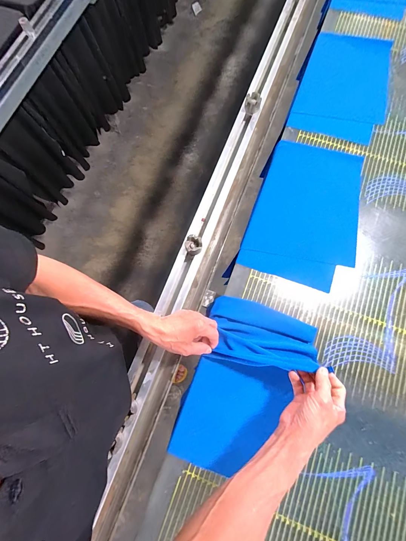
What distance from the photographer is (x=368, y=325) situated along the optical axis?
50.2cm

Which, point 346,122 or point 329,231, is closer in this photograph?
point 329,231

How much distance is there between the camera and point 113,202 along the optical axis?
145.2cm

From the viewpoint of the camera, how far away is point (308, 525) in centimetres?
42.3

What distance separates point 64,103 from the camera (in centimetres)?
100.8

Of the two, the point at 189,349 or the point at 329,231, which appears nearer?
the point at 189,349

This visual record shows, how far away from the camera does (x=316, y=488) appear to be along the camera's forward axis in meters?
0.437

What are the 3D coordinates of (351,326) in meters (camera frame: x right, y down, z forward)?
(0.306, 0.116, 0.502)

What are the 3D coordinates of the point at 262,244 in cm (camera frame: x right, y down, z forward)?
(13.6, -5.9, 55.9)

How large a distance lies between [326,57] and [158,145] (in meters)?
1.080

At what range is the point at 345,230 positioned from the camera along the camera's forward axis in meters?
0.556

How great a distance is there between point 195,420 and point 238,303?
0.798 feet

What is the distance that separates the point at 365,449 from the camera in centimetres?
44.9

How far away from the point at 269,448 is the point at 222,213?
44.8 centimetres

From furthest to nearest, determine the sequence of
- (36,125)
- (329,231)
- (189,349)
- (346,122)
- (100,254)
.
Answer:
(100,254) → (36,125) → (346,122) → (329,231) → (189,349)

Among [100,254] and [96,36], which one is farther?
[100,254]

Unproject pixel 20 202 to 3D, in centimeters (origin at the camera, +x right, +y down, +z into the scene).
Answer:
(-70.4, -26.1, 93.9)

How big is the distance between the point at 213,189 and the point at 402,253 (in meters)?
0.441

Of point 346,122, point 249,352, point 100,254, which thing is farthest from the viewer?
point 100,254

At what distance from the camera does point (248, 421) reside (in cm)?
46.7

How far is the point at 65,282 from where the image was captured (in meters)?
0.368

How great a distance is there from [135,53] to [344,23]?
3.300ft

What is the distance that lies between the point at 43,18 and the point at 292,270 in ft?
3.355
